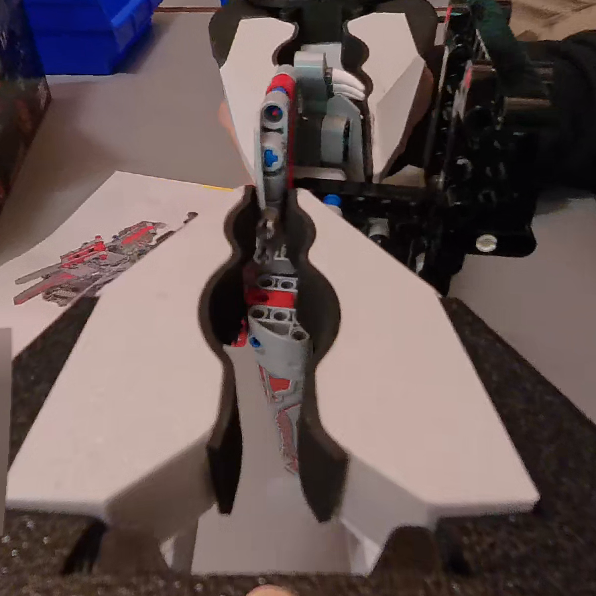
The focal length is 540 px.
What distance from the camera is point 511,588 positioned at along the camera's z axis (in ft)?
0.197

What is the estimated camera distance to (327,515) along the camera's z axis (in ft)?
0.263

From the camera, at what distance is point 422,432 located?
76mm

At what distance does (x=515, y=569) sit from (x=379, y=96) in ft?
0.489

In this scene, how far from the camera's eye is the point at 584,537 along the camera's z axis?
0.214ft

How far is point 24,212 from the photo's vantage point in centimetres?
38.0

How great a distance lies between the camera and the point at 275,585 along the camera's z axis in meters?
0.056

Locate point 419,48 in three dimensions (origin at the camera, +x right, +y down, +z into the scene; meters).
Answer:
(0.045, -0.095, 0.199)

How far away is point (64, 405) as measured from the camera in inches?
3.00

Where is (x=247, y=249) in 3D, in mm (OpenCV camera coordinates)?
(-12, -12, 121)

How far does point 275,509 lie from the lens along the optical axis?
0.232m

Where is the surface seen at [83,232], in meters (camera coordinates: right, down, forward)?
(-0.149, -0.046, 0.362)

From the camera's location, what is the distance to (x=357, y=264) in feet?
0.347
